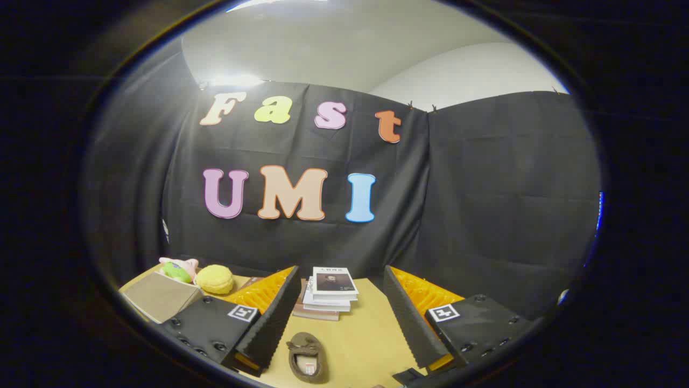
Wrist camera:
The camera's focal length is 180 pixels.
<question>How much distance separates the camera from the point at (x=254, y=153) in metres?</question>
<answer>0.916</answer>
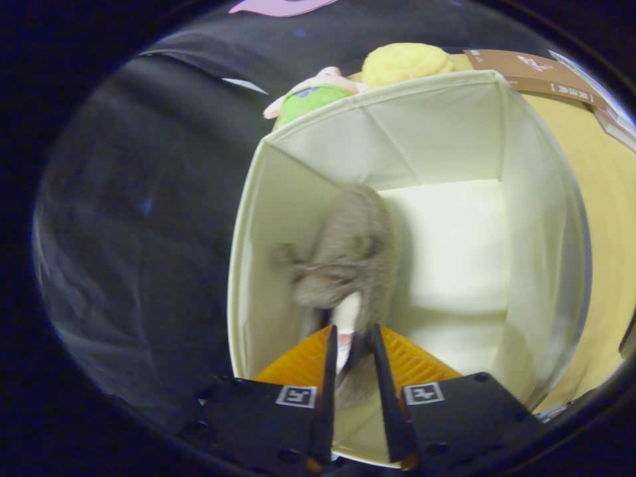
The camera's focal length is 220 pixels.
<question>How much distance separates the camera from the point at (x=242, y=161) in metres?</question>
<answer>0.661</answer>
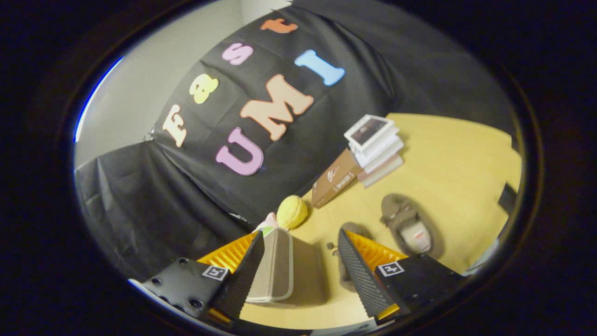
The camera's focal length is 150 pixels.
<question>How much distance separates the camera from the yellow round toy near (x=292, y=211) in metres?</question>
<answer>0.622</answer>
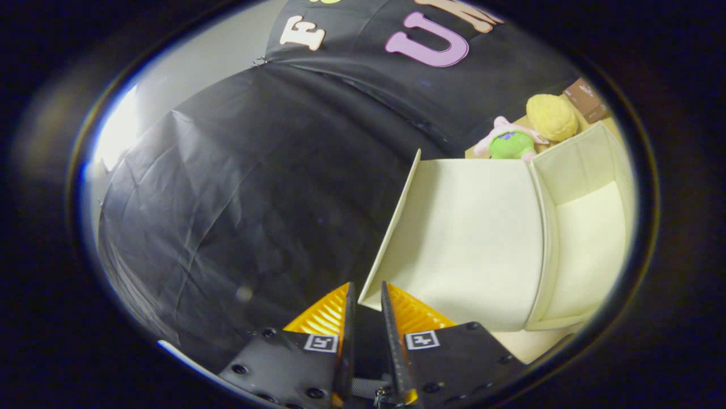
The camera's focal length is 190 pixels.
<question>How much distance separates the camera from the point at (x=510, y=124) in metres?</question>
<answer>0.363</answer>
